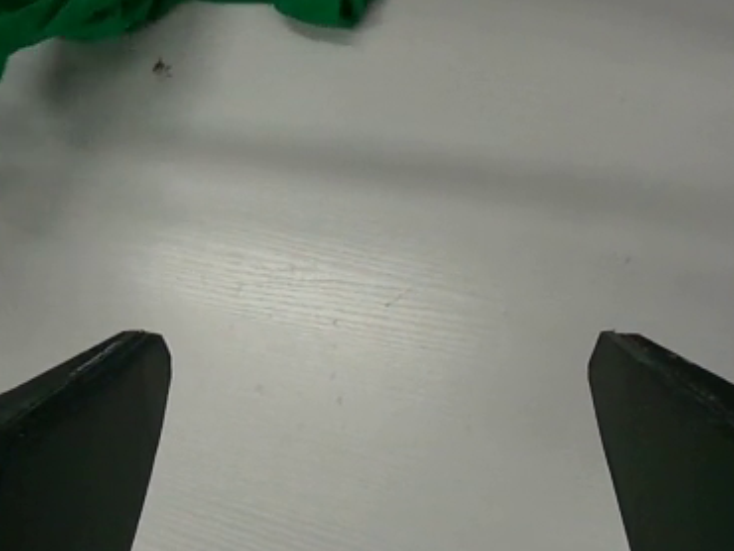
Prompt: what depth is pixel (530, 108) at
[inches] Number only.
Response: 21.1

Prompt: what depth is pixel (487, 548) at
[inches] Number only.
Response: 17.5

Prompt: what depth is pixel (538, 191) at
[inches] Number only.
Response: 20.2

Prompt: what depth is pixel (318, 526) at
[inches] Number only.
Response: 18.3

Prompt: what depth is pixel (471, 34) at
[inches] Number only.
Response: 22.3

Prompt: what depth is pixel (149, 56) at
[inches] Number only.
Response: 24.2

